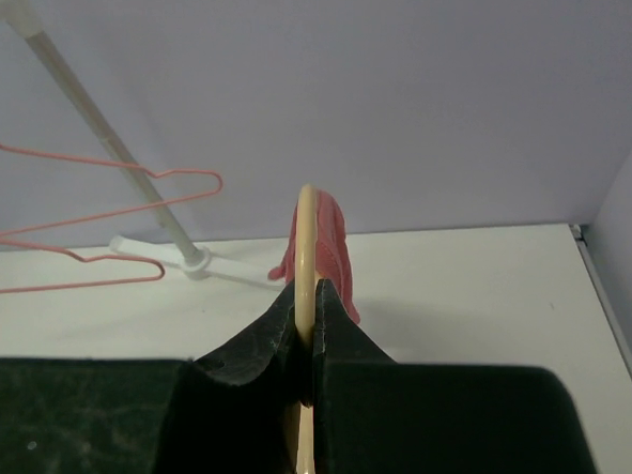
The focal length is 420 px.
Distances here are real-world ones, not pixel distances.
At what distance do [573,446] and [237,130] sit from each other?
1.978ft

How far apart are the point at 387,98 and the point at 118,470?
56.0cm

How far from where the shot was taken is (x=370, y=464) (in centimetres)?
2.9

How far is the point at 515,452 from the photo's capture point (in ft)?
0.10

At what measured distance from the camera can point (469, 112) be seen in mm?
551

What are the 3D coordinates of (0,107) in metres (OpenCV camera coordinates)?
(-0.437, -0.179, 0.586)

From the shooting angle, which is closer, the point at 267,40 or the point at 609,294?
the point at 267,40

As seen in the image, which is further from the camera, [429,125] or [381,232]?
[381,232]

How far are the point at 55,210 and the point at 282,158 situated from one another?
439 millimetres

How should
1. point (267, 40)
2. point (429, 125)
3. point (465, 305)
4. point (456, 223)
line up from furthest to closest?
point (456, 223) > point (465, 305) > point (429, 125) > point (267, 40)

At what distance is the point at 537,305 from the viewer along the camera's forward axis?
2.026ft

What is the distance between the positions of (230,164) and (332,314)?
0.57 metres

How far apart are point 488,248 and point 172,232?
0.51 meters

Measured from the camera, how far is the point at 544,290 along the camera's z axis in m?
0.63

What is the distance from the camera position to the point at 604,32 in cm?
45.9

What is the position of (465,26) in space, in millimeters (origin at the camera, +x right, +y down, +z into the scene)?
(169, -237, 463)

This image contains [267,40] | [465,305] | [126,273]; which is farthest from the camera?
[126,273]

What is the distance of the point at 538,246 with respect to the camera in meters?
0.68

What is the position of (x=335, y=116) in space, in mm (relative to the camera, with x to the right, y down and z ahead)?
(26, -164, 569)

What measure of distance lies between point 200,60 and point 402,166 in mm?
315

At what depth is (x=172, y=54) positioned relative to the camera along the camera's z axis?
1.682 ft

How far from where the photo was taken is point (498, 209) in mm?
688

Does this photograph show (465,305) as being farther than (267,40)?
Yes
